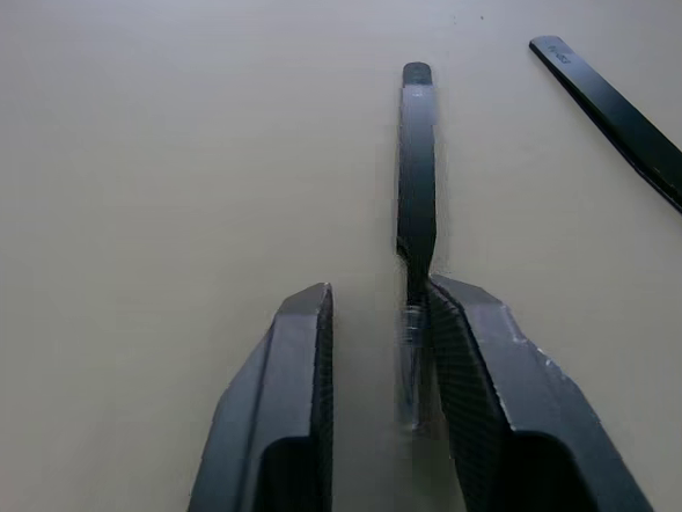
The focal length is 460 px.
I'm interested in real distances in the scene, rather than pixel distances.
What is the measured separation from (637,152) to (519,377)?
0.332 feet

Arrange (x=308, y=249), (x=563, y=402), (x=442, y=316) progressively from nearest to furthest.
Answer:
(x=563, y=402) → (x=442, y=316) → (x=308, y=249)

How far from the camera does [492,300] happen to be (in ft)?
0.255

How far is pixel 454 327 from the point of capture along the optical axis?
0.076 m

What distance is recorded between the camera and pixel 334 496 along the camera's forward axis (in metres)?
0.082

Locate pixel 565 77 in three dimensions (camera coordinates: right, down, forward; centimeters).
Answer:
(7.5, -5.9, 15.1)

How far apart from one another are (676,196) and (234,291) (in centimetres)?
11.9

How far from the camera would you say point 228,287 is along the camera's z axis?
10.8 cm

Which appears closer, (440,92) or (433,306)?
(433,306)

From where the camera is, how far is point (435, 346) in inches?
3.51

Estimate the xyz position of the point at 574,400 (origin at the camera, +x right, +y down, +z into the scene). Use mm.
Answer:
(31, 19, 61)

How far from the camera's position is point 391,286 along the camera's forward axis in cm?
10.7

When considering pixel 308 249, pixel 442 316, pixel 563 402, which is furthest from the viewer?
pixel 308 249

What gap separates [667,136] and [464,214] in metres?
0.073

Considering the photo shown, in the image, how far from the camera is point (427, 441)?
0.087 metres

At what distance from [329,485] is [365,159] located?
88 mm

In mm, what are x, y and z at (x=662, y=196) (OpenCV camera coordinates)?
(89, -17, 126)

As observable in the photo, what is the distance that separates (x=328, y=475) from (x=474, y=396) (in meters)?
0.026

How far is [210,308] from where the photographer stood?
10.5 centimetres

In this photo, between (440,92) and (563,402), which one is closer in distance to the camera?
(563,402)

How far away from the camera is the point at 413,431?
0.088m

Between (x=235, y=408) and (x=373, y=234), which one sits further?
(x=373, y=234)

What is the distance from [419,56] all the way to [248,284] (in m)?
0.104
